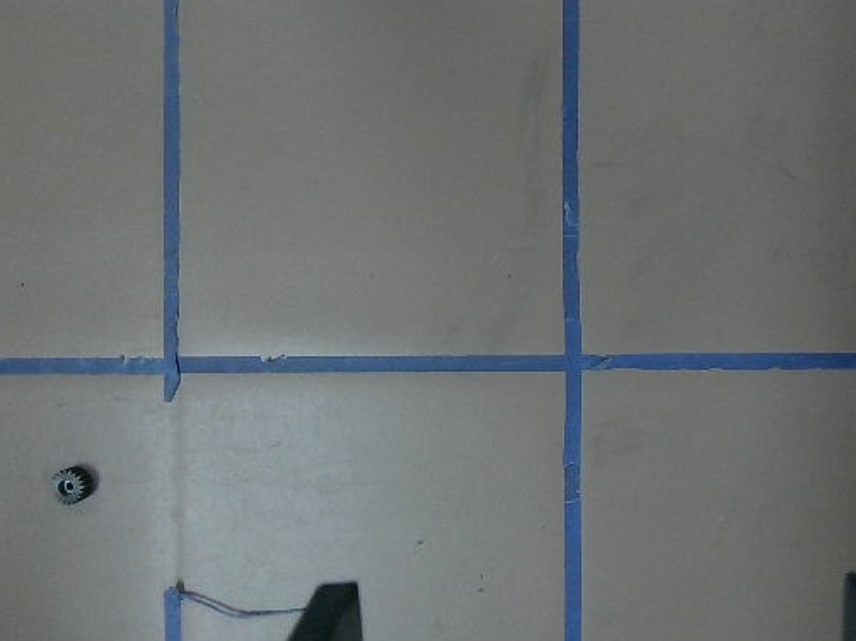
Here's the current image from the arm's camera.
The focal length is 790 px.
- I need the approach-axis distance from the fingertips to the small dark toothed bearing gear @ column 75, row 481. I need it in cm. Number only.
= 31.3
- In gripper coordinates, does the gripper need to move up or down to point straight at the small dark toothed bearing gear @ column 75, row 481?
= down
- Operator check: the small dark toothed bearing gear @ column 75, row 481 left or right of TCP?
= left
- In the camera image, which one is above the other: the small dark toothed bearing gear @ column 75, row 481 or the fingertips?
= the small dark toothed bearing gear @ column 75, row 481
